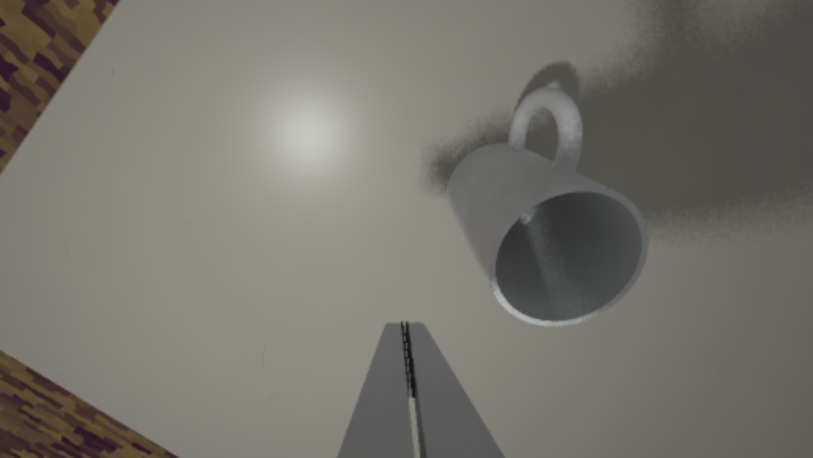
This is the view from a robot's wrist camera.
- Tell me whether the jaws would still fall short of the mug at (554, 239) once pushed 70 mm along their axis.
- yes
- In 3D, how far are the fingertips from point (172, 112)?
- approx. 215 mm
- Looking down the gripper's axis, how far ahead of the tips is point (682, 24)?
- approx. 151 mm
- To center point (682, 24) on the gripper's axis, what sideways and vertical motion is required?
- 176 mm right; 113 mm up
- Figure out whether the mug at (554, 239) lies left or right of the hand.
- right
